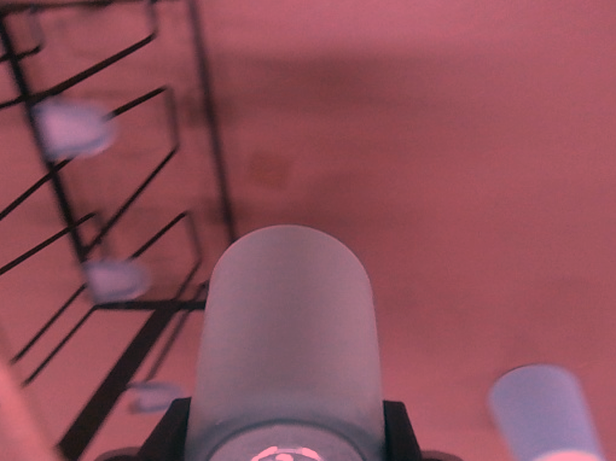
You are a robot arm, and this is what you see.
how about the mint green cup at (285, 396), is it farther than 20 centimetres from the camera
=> nope
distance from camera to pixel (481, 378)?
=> 39.3 centimetres
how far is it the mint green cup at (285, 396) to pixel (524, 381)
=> 32.4 centimetres
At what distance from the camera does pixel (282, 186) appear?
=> 34.0 centimetres
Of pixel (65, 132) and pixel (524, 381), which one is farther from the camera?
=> pixel (524, 381)
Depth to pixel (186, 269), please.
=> 38.0 centimetres
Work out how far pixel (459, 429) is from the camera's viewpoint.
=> 42.2 centimetres
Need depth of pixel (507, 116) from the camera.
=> 30.1 centimetres
